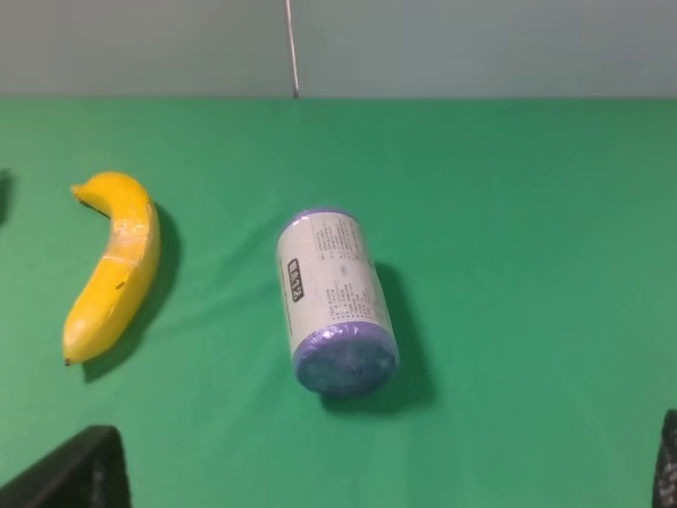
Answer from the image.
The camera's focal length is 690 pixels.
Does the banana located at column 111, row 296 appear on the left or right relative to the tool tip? left
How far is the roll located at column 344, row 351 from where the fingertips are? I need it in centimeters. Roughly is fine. 27
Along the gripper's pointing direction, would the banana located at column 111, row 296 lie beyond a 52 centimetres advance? no
